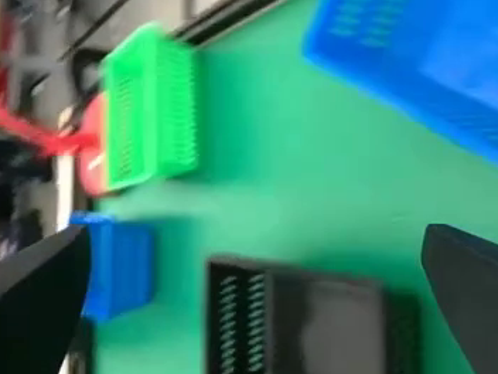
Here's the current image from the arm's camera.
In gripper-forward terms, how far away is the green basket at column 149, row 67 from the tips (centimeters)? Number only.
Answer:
34.7
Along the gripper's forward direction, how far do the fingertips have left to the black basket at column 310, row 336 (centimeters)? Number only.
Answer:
16.8
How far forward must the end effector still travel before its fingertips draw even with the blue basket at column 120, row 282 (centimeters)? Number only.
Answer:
33.0
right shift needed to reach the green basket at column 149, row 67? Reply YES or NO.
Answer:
NO
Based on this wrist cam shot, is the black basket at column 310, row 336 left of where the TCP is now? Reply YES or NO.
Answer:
NO
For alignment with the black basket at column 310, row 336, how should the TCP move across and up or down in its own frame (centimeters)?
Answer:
right: 5.9, down: 17.5
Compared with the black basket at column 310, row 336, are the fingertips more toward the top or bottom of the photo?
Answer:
top
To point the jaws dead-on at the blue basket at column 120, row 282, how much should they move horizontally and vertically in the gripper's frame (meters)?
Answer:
left: 0.112, down: 0.243
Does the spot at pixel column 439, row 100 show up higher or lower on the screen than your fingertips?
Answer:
higher
